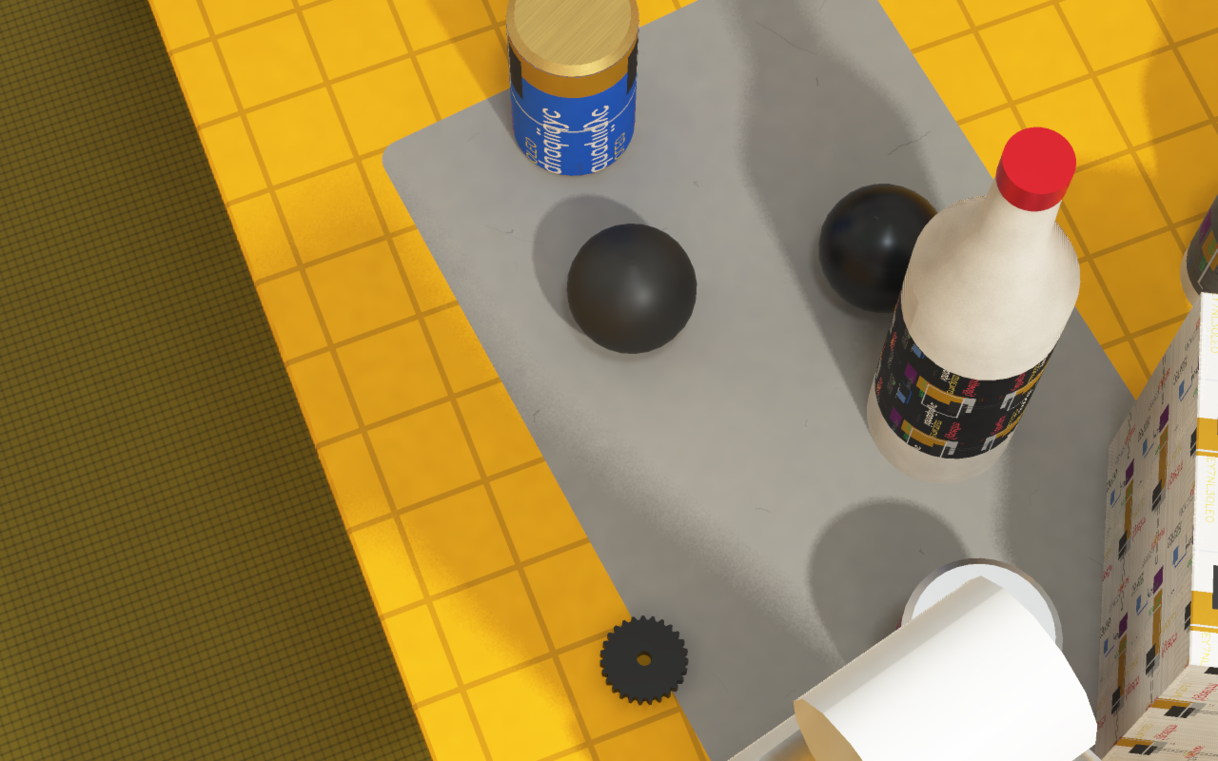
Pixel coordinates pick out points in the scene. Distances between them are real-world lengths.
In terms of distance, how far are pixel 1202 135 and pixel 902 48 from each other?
0.552 feet

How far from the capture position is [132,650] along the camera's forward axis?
221.5 cm

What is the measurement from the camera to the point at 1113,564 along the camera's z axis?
4.041 feet

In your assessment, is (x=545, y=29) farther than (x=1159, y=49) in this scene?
No

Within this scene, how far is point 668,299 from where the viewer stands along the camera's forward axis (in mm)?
1250

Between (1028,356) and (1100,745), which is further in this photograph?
(1100,745)

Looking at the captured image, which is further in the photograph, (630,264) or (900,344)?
(630,264)

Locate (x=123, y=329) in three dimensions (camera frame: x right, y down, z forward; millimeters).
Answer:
(-453, -47, 2324)

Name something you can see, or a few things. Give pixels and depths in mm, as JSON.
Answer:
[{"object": "ball", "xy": [631, 288], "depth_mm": 1244}]

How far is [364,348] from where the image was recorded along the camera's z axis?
1300 millimetres

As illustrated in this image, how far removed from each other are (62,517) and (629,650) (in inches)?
44.91

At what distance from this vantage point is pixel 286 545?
2251 millimetres

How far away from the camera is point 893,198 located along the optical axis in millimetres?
1263

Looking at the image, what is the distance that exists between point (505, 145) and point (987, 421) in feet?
1.038

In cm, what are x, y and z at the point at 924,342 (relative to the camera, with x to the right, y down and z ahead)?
(14.3, -1.7, 113.2)

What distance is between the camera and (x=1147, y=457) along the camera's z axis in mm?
1175

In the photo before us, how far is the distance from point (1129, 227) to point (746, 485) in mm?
253

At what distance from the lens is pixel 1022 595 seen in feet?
3.746
